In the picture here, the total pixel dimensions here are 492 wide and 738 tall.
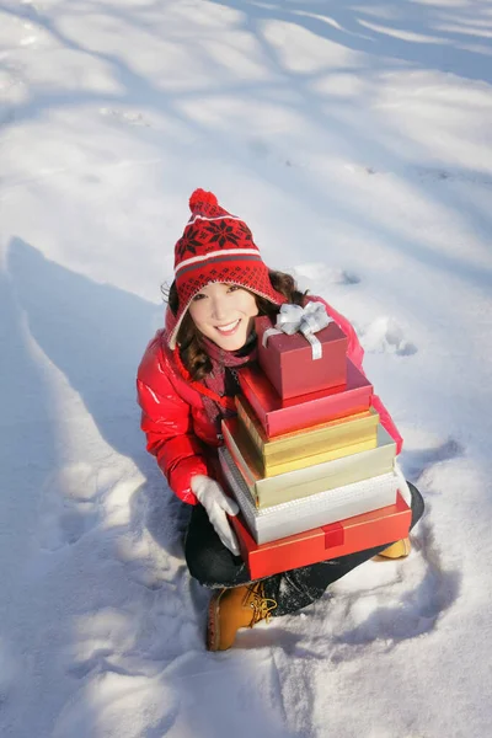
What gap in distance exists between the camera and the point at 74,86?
13.1 feet

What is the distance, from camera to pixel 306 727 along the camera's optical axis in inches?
45.4

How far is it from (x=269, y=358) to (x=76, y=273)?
1.65 metres

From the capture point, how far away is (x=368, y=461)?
117 centimetres

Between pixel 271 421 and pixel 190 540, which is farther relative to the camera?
pixel 190 540

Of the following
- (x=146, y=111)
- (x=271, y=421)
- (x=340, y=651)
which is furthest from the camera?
(x=146, y=111)

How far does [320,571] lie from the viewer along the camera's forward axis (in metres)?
1.36

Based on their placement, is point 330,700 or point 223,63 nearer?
point 330,700

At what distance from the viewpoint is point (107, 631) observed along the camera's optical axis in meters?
1.37

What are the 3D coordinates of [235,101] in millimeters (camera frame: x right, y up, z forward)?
(-63, 1616, 3816)

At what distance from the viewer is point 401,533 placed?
129cm

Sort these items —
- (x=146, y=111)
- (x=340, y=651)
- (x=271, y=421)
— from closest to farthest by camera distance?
(x=271, y=421), (x=340, y=651), (x=146, y=111)

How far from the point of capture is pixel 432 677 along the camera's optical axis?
3.97 feet

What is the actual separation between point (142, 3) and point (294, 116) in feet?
9.58

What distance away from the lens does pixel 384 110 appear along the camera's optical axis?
11.9ft

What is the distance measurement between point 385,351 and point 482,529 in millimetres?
776

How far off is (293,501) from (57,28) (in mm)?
4821

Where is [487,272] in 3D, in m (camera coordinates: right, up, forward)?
(0.91, 0.36, 2.38)

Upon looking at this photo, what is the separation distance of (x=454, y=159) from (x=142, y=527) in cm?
241

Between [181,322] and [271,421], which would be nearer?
[271,421]

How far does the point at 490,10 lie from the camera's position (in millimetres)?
5035

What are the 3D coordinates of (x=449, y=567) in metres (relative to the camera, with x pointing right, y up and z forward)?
(0.45, -0.44, 1.40)

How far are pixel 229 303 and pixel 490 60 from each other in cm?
373
